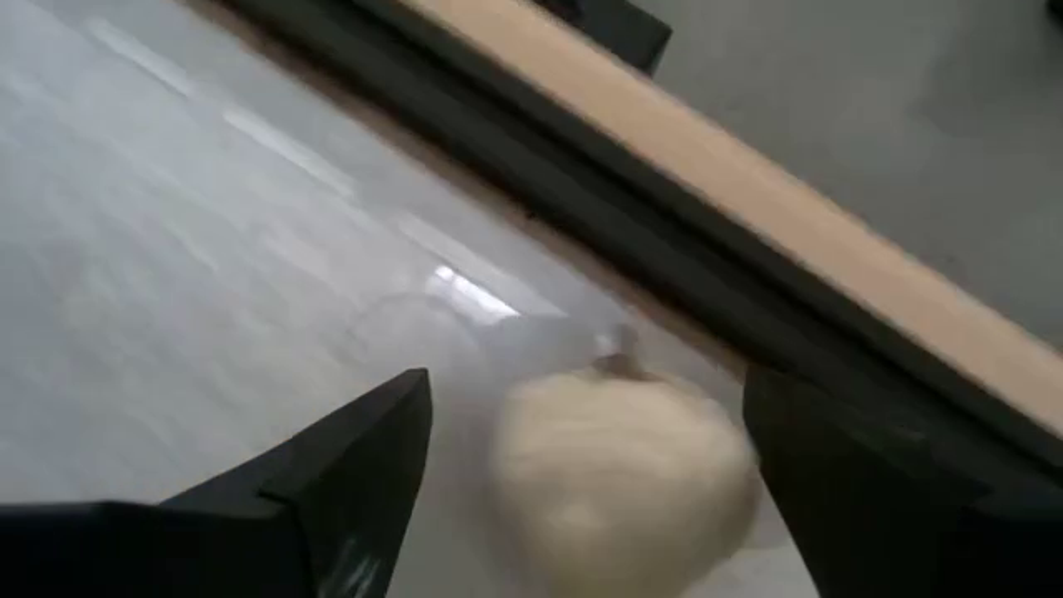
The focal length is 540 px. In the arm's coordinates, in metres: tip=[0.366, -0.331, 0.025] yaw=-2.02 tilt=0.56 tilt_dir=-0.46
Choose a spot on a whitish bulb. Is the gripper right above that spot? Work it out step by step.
Whitish bulb: pixel (618, 474)
Going straight down, the gripper lands at: (589, 392)
Offset right in the picture ≈ 0.004 m
Offset up in the picture ≈ -0.015 m
Picture right, in the arm's axes = (cos(yaw), sin(yaw)) = (cos(-2.02), sin(-2.02)) = (-0.434, -0.901)
Picture up, in the arm's axes = (-sin(yaw), cos(yaw)) = (0.901, -0.434)
Move = offset right · picture right + offset up · picture up = 0.004 · (-0.434, -0.901) + (-0.015) · (0.901, -0.434) = (-0.015, 0.003) m
New position = tip + move = (0.366, -0.331) + (-0.015, 0.003) = (0.351, -0.328) m
Distance to move = √((-0.015)² + 0.003²) = 0.015 m
Lined up (within 0.02 m)? 0.015 < 0.02, so yes
